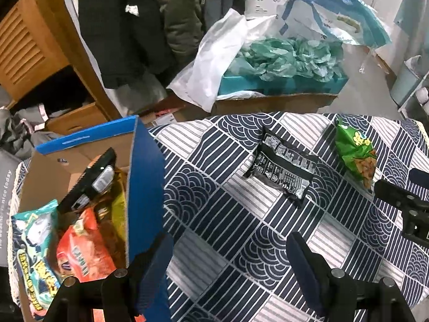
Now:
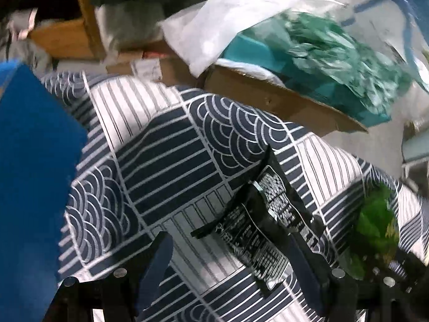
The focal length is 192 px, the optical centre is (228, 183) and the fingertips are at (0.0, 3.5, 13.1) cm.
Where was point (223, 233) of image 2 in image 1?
[257, 167]
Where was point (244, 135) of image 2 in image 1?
[250, 128]
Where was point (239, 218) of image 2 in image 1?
[262, 159]
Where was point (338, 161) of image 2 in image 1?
[310, 121]
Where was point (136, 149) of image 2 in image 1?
[199, 153]
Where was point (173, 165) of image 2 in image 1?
[221, 153]
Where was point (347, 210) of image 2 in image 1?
[331, 145]
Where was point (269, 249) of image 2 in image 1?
[286, 173]
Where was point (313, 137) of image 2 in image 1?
[287, 114]
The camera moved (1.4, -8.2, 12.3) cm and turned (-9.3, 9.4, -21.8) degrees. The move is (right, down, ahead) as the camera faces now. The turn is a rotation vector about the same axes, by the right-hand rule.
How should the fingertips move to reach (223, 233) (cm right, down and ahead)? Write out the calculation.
In image 1: (257, 167)
Lens distortion: small
With the camera's turn undone = (257, 167) rotated by (9.3, -9.4, 21.8) degrees = (236, 142)
Shift in y = 142 − 233 = -91 px
Pixels from centre = 142 − 183 = -41 px
Depth = (focal length × move down − pixels from centre × move ahead) ÷ shift = (192 × (-8.2) − (-41) × 12.3) ÷ (-91) = (-1574.4 − (-504.3)) ÷ (-91) = -1070.1 ÷ (-91) = 11.8 cm
Right of the camera = (x − centre x) × depth ÷ focal length = (223 − 228) × 11.8 ÷ 192 = -0.3 cm
Down from the camera = (y − centre y) × depth ÷ focal length = (233 − 183) × 11.8 ÷ 192 = 3.1 cm
Offset = (right, down, depth) − fingertips = (-0.3, 3.1, 11.8) − (0.0, 3.5, 13.1) = (-0.3, -0.4, -1.3) cm
Between the fingers? yes
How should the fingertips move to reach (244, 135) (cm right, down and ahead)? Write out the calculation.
In image 1: (250, 128)
Lens distortion: small
With the camera's turn undone = (250, 128) rotated by (9.3, -9.4, 21.8) degrees = (245, 101)
Shift in y = 101 − 135 = -34 px
Pixels from centre = 101 − 183 = -82 px
Depth = (focal length × move down − pixels from centre × move ahead) ÷ shift = (192 × (-8.2) − (-82) × 12.3) ÷ (-34) = (-1574.4 − (-1008.6)) ÷ (-34) = -565.8 ÷ (-34) = 16.6 cm
Right of the camera = (x − centre x) × depth ÷ focal length = (244 − 228) × 16.6 ÷ 192 = 1.4 cm
Down from the camera = (y − centre y) × depth ÷ focal length = (135 − 183) × 16.6 ÷ 192 = -4.2 cm
Offset = (right, down, depth) − fingertips = (1.4, -4.2, 16.6) − (0.0, 3.5, 13.1) = (1.4, -7.7, 3.5) cm
Between the fingers? no
